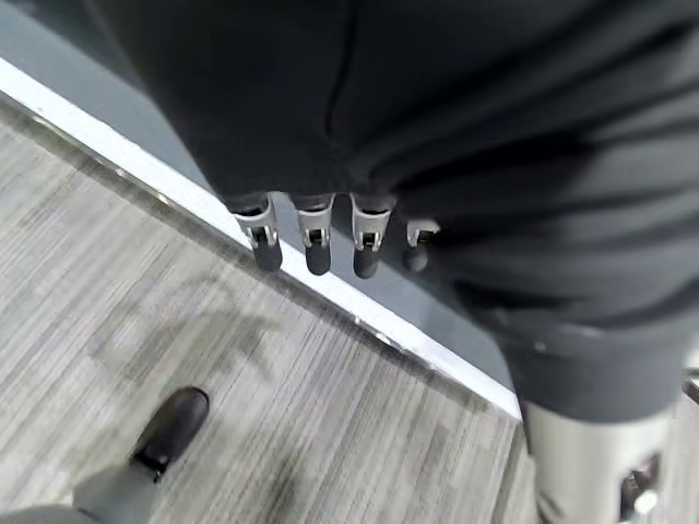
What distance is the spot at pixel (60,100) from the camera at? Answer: ~529 mm
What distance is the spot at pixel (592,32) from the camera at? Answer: ~43 mm
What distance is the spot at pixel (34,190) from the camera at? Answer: ~514 mm
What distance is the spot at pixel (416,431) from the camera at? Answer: ~715 mm
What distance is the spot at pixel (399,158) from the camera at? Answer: ~69 mm
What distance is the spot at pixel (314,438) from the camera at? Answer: ~633 mm
